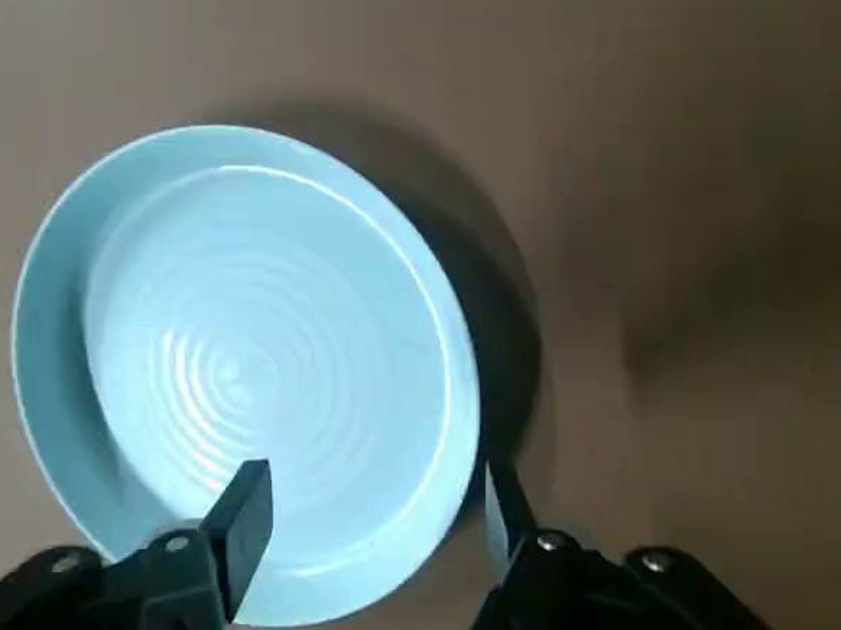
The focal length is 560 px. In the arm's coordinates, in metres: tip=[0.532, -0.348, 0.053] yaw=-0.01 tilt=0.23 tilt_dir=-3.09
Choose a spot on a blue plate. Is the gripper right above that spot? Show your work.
Blue plate: at (229, 301)
Spot straight below the gripper: (412, 430)
Error right in the picture ≈ -0.068 m
Error up in the picture ≈ 0.042 m
Picture right, in the arm's axes = (cos(yaw), sin(yaw)) = (cos(-0.01), sin(-0.01)) = (1.000, -0.010)
Picture up, in the arm's axes = (-sin(yaw), cos(yaw)) = (0.010, 1.000)
Move = error right × picture right + error up × picture up = -0.068 × (1.000, -0.010) + 0.042 × (0.010, 1.000) = (-0.068, 0.043) m
New position = tip + move = (0.532, -0.348) + (-0.068, 0.043) = (0.464, -0.305) m
Length of the move = √((-0.068)² + 0.043²) = 0.080 m
Lined up (within 0.02 m)? 0.080 ≥ 0.02, so no
